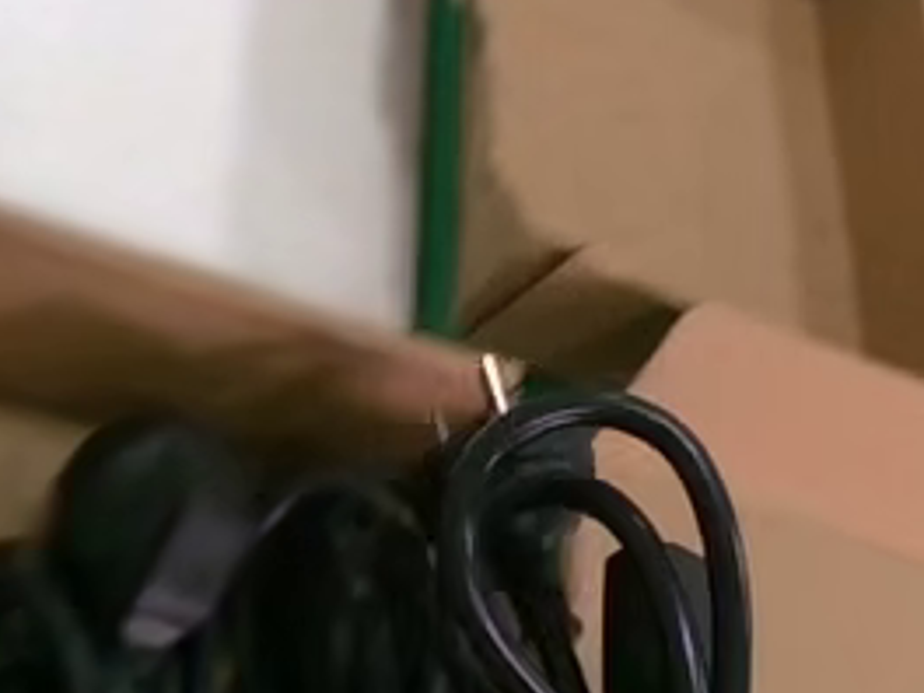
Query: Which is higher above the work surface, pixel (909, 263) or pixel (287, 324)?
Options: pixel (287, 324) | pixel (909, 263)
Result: pixel (287, 324)
